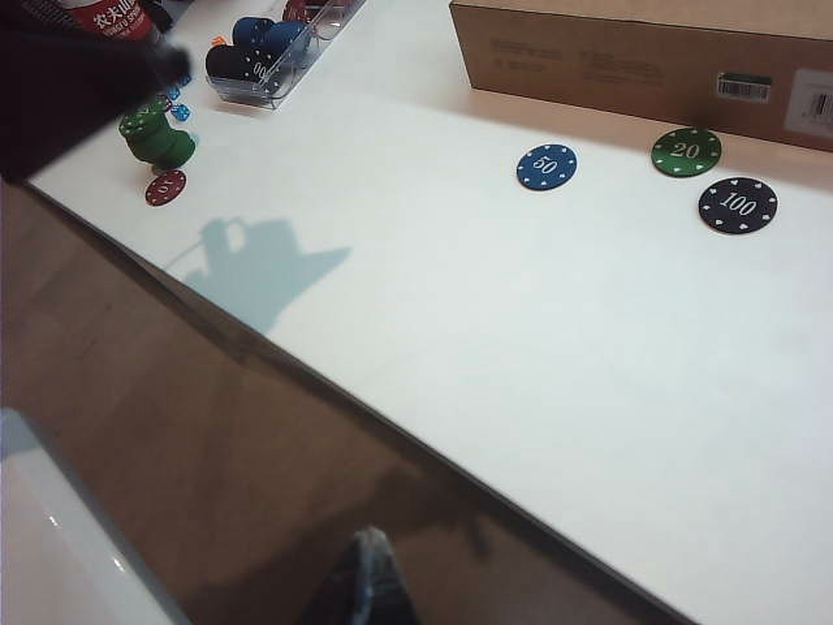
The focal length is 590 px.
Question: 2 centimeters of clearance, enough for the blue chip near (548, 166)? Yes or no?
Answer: No.

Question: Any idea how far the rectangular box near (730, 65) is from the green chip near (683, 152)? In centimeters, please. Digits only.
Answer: 5.3

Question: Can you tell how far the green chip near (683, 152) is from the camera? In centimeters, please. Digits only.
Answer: 35.6

